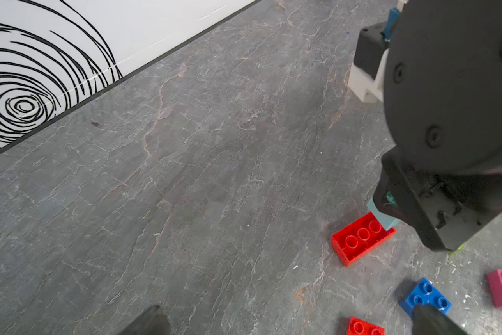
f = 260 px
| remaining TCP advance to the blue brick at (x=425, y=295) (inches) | 4 |
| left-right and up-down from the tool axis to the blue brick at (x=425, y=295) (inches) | right: 5 and down: 5 |
